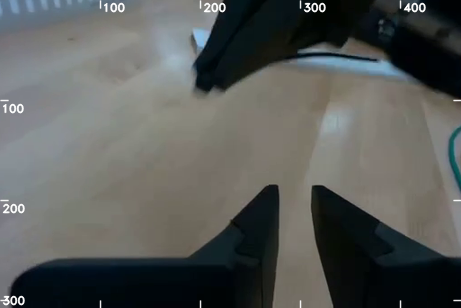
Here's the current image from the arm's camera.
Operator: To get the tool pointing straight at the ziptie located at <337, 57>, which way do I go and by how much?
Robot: The offset is 9.1 cm right and 3.5 cm up.
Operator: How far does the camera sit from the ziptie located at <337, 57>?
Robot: The camera is 44.4 cm from the ziptie located at <337, 57>.
